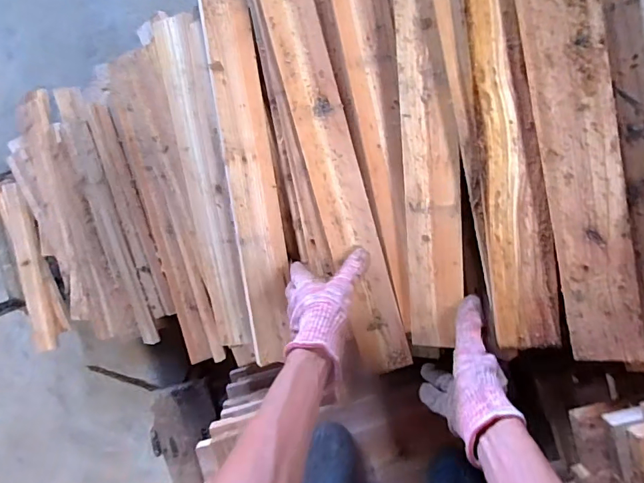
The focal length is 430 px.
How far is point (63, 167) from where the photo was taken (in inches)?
42.49

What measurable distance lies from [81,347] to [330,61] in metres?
1.426

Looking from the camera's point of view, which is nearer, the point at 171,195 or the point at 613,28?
the point at 613,28

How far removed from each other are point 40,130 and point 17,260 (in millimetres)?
394

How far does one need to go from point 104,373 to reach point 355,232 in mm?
1383

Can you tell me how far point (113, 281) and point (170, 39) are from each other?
2.129ft

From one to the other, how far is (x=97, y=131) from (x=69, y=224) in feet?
1.144

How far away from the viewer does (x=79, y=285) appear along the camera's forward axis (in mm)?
1192

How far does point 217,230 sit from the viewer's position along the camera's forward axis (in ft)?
2.134

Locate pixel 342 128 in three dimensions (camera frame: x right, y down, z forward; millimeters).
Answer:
(26, -140, 517)

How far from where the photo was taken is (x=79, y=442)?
1.646 m

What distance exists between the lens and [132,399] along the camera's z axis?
61.73 inches

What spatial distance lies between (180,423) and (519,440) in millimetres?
923

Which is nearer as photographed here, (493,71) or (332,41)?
(493,71)

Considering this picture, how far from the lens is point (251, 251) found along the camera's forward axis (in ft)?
1.918

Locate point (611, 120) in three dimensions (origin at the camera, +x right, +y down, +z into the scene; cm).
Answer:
(24.8, -10.4, 35.2)

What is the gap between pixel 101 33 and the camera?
145.2 cm

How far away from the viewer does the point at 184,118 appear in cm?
64.2

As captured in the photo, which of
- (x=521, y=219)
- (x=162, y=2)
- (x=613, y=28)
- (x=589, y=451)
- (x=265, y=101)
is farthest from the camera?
(x=162, y=2)

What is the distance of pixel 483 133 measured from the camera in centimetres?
40.7

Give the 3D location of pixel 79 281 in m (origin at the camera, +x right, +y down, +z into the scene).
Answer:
(-0.643, 0.100, 1.191)

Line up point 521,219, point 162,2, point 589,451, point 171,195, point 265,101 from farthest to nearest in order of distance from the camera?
point 162,2
point 171,195
point 265,101
point 589,451
point 521,219

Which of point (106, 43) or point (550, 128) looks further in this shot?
point (106, 43)
